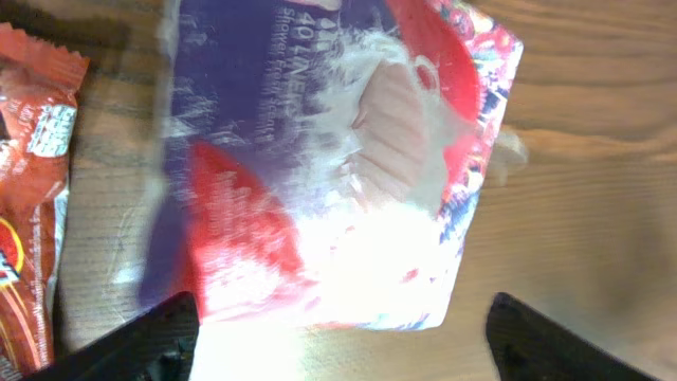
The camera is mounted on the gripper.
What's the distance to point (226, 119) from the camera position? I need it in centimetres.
9.5 cm.

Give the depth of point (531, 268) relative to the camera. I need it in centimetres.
24.0 cm.

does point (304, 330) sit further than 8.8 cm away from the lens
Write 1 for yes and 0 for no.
1

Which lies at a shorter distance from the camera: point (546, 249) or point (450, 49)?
Point (450, 49).

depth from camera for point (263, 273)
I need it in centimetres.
10.7 cm.

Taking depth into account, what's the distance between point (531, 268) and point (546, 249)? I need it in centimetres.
1.7 cm.

